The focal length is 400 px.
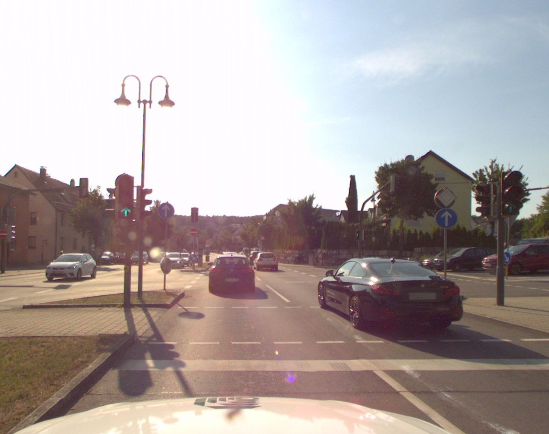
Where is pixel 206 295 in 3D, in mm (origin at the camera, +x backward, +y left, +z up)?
(-13527, 2440, -2703)

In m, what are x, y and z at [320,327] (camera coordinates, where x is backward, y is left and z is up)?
(-7.89, -0.84, -2.17)

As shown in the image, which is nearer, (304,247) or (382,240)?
(382,240)

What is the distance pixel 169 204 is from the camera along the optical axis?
14491 mm

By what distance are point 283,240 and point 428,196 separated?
2250 cm

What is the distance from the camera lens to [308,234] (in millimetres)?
45387

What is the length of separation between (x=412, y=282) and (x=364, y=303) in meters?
0.87

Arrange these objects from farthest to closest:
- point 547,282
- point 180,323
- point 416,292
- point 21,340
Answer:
point 547,282, point 180,323, point 416,292, point 21,340

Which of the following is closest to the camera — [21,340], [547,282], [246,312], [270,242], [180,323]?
[21,340]

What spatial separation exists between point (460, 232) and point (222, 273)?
31.8 metres

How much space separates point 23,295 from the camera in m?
12.7

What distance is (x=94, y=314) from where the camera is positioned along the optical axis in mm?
8822

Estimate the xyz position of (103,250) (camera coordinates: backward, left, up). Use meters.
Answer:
(-54.95, 25.15, -4.75)

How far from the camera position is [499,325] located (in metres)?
8.37

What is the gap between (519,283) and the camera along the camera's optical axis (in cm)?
1808

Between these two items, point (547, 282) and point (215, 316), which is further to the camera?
point (547, 282)

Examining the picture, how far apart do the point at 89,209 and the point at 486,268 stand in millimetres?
35870

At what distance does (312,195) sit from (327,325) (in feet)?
119

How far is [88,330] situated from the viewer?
7150 millimetres

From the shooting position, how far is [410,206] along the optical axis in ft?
116

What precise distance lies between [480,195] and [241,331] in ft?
26.4

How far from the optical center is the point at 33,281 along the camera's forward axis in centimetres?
1935

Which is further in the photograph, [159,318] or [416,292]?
[159,318]
